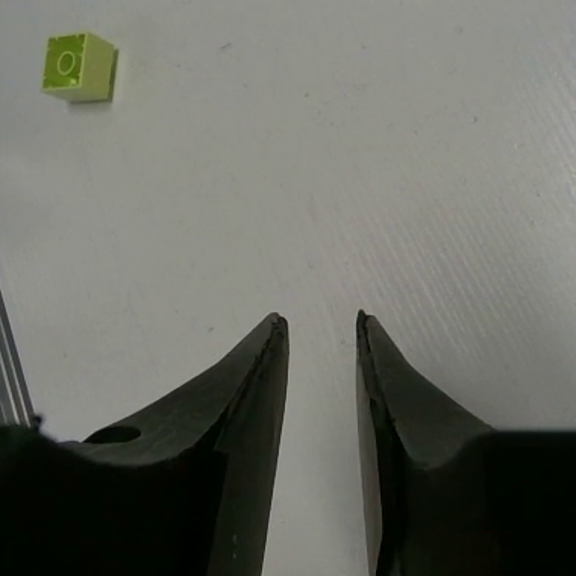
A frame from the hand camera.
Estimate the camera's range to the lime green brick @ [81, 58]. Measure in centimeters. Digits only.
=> 32.5
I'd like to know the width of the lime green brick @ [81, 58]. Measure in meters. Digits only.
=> 0.038
